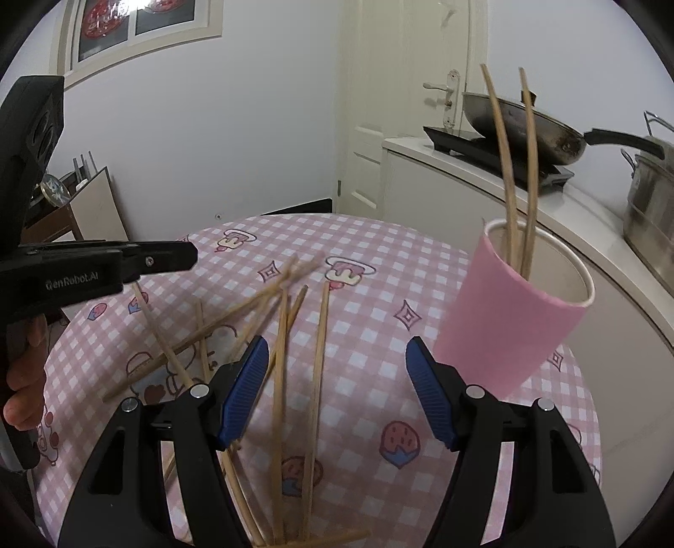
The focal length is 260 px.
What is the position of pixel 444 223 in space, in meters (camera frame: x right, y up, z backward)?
(0.200, 0.096, -0.448)

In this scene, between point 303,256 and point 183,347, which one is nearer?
point 183,347

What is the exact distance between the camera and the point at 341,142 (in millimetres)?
1456

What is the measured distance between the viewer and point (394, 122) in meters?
1.043

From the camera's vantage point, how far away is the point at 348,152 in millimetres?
1437

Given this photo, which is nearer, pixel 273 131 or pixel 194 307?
pixel 194 307

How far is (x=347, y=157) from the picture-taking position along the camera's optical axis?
1461 millimetres

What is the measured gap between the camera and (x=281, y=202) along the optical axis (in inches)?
63.57

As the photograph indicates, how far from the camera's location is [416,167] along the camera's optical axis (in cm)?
45.9

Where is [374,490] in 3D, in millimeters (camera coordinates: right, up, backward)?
(23, -126, -113)

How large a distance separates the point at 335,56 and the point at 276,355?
1.655 m

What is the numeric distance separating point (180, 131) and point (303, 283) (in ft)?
4.432

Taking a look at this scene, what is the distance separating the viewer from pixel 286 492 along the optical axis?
0.110 metres

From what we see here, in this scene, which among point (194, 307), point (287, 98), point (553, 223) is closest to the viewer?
point (194, 307)

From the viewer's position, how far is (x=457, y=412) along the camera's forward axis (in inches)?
2.68

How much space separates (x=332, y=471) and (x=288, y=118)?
1579 mm

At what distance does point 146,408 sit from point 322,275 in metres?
0.208

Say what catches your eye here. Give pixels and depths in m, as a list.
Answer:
- pink cup (514,312): 0.102 m
- loose chopsticks (320,337): 0.197 m
